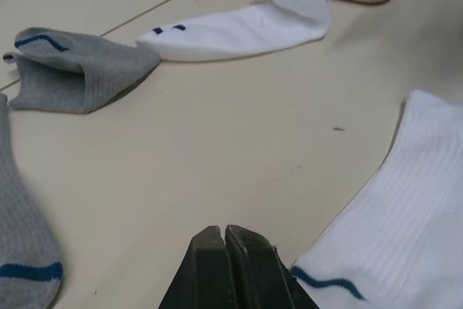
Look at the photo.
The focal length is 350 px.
Seen from the camera, is the motion right or left when the hand shifts sideways from where the white sock at (296, 17) is to where the long grey sock at (71, 72) is? Format: JSON
Answer:
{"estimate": "left"}
Suppose the long grey sock at (71, 72) got nudged directly away from the white sock at (296, 17). Would it move to the left or right in the image? Format: JSON
Answer:
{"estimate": "left"}
Tearing strips off a print of this image starting at its bottom, which of the long grey sock at (71, 72) or the white sock at (296, 17) is torn away first? Format: JSON
Answer:
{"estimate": "the long grey sock"}
